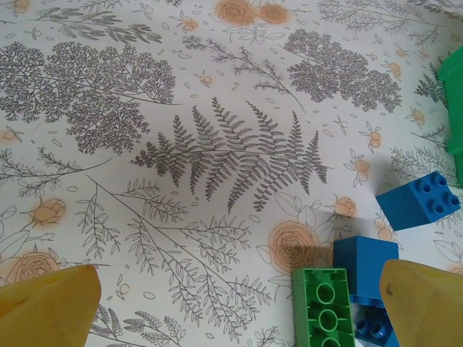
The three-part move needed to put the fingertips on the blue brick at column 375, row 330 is 9 centimetres right, 10 centimetres down and 5 centimetres forward.
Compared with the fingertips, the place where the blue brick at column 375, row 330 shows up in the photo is lower.
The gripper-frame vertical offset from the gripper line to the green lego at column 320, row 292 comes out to 8 centimetres down.
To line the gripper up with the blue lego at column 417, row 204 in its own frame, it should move 13 centimetres right and 4 centimetres down.
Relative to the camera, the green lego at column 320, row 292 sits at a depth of 19 centimetres.
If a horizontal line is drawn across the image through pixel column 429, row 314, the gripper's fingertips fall above it.
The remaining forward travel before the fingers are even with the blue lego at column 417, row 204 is 10 centimetres.
